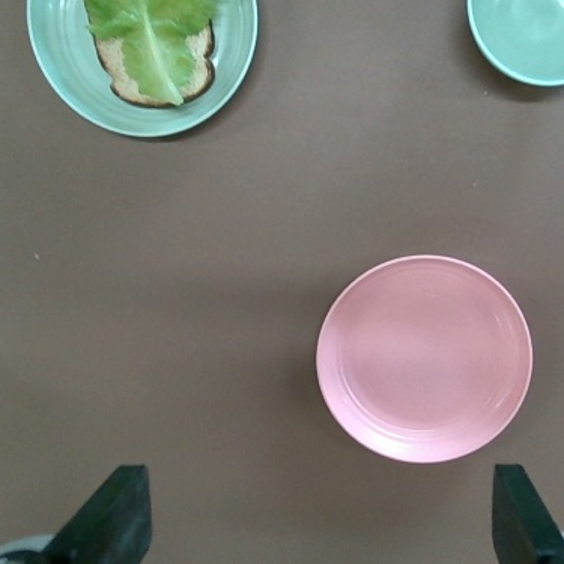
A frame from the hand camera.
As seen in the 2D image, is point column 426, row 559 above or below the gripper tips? below
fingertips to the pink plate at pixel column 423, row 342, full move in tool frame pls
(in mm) right: 70 millimetres, down: 53 millimetres, forward: 390 millimetres
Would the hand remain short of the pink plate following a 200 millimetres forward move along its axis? yes
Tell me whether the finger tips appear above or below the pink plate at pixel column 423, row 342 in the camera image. below
